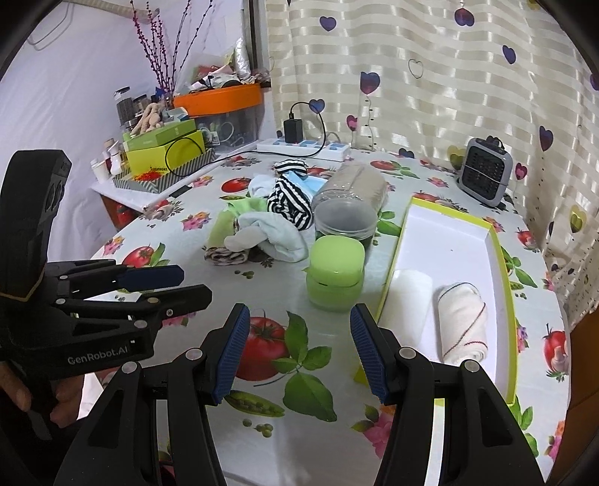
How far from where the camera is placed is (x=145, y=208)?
442 millimetres

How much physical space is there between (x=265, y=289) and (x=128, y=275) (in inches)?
5.68

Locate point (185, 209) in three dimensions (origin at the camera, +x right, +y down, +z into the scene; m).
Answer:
(-0.216, -0.080, 0.399)

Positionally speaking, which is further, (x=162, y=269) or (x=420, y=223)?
(x=420, y=223)

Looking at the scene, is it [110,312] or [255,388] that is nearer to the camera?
[110,312]

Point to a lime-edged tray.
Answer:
(499, 260)

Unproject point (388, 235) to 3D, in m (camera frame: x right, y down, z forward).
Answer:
(0.128, -0.022, 0.307)

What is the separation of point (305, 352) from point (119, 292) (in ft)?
0.872

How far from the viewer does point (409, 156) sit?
1.828 feet

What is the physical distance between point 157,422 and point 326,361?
0.167 m

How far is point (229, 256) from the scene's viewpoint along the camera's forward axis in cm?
26.9

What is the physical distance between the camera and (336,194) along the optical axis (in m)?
0.282

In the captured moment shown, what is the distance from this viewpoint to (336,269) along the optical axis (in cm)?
18.5

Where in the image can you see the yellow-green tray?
[508, 298]

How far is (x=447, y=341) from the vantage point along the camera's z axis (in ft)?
0.502

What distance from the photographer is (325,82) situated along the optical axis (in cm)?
51.3

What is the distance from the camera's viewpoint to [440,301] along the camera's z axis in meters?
0.187

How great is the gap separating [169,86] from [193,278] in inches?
34.47

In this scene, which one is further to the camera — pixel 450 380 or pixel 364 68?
pixel 364 68
